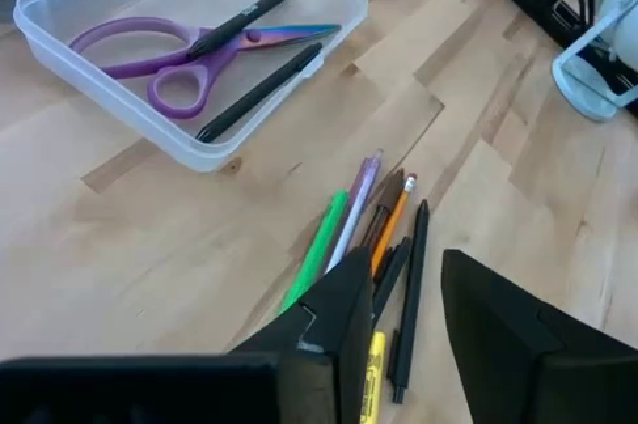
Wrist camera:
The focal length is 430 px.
The sideways and vertical offset from the gripper's axis to the black pen seen at (210, 43) is 12.7 cm left and 5.4 cm up.
With respect to the gripper tips, the lateral displacement of the green marker seen at (311, 265) is 5.0 cm left.
Ignoring sideways offset, the green marker seen at (311, 265) is ahead of the fingertips along the approach axis by 15.5 cm.
Ignoring sideways offset, the black pen seen at (210, 43) is ahead of the fingertips along the approach axis by 23.0 cm.
